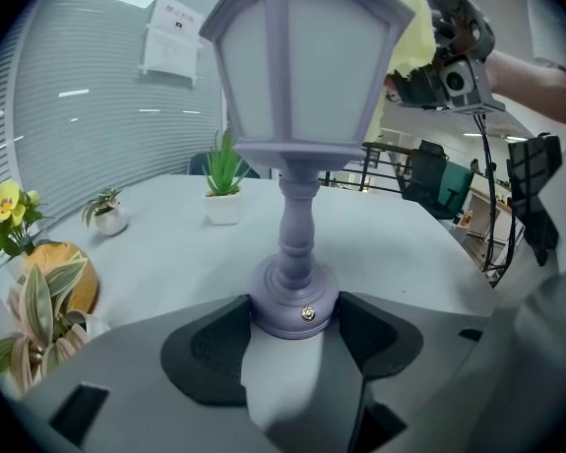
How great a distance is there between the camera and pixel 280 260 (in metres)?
0.097

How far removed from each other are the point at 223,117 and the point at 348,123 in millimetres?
1220

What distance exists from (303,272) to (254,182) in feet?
1.177

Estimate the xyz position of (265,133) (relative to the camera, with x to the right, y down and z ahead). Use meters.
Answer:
(-0.006, -0.028, 0.041)

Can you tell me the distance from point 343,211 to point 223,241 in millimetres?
206

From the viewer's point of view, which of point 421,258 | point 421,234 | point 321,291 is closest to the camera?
point 321,291

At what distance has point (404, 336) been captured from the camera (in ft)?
0.115

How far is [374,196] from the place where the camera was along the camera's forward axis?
33.7 cm

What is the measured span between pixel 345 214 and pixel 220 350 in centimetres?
25.0

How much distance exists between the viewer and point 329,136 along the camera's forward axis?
0.039 meters

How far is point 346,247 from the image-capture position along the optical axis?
0.172 meters

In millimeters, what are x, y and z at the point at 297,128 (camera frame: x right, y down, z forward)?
(4, -28, 37)

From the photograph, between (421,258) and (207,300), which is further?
(421,258)

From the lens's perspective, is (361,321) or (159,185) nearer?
(361,321)

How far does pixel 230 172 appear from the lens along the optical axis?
0.607 feet

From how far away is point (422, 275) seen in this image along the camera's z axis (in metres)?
0.123

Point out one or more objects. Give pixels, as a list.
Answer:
- cloth (402,45)

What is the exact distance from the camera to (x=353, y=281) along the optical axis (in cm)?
13.0
